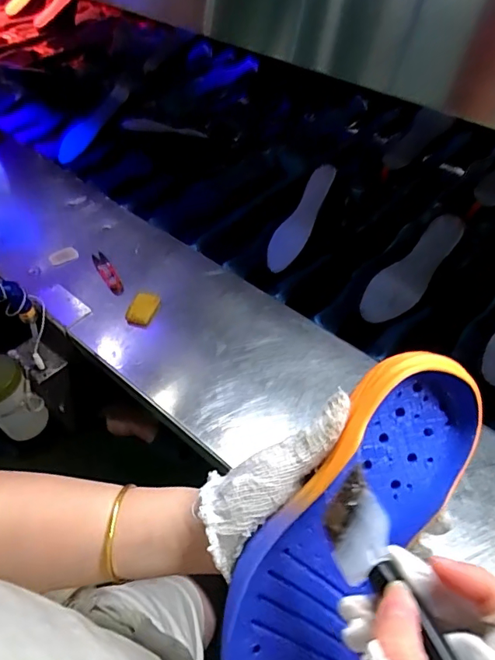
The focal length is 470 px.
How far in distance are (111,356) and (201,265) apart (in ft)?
0.66

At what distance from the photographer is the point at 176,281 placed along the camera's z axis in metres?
0.72

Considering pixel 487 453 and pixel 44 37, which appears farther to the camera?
pixel 44 37

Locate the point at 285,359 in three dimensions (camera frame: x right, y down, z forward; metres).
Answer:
(0.052, 0.040, 0.634)

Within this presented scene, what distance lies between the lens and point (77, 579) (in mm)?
314

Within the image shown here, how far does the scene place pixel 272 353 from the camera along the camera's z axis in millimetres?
640

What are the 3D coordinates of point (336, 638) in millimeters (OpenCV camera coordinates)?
(54, 187, 287)

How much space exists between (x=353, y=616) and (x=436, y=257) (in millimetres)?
632

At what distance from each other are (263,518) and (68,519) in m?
0.13

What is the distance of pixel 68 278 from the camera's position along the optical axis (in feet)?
2.42

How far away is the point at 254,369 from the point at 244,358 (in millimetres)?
21

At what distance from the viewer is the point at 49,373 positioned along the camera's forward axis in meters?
0.70

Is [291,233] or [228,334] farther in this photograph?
[291,233]

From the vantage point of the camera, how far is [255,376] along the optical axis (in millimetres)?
614

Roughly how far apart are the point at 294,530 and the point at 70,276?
1.921ft

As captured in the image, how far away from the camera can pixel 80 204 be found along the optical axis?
851 mm

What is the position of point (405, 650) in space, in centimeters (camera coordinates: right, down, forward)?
(6.2, 12.7, 18.6)

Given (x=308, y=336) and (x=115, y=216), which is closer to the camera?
(x=308, y=336)

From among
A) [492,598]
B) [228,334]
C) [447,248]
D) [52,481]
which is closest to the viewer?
[492,598]

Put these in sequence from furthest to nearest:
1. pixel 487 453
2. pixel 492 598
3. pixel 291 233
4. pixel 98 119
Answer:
pixel 98 119
pixel 291 233
pixel 487 453
pixel 492 598

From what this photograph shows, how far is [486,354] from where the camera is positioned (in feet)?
2.22

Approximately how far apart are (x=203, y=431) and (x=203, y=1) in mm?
600

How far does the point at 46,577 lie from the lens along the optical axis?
308mm
